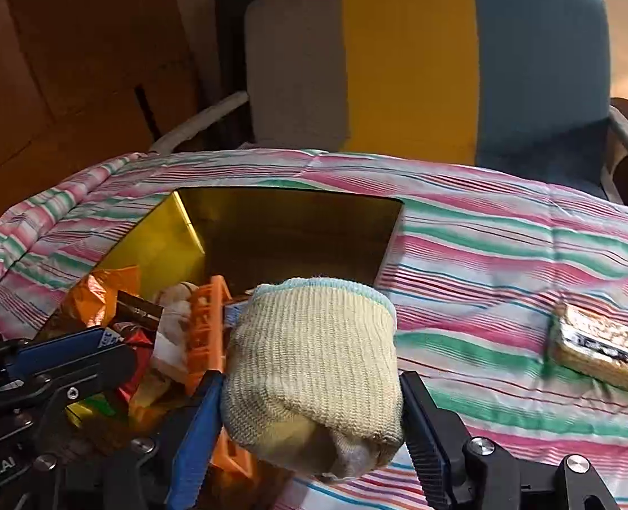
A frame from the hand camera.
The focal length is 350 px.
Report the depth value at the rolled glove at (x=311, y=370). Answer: 98mm
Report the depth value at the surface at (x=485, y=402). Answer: 197mm
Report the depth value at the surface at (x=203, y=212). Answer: 406mm
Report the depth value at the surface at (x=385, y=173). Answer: 413mm
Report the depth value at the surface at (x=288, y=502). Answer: 168mm
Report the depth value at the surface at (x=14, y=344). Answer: 118mm
